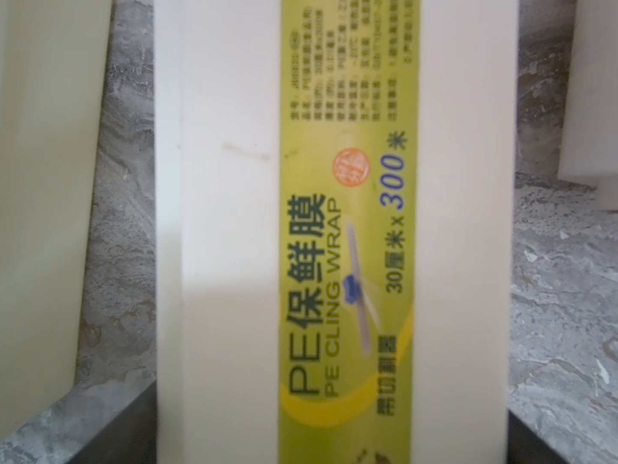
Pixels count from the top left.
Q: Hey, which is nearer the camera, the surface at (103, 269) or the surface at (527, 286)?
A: The surface at (527, 286).
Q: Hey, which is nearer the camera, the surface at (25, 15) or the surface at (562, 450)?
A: The surface at (25, 15).
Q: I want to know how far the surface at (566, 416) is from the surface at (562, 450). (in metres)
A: ~0.018 meters.
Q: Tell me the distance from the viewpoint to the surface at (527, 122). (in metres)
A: ~0.150 meters.
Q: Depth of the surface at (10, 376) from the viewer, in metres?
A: ~0.141 meters.
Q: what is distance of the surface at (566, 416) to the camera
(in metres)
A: ~0.156 meters.
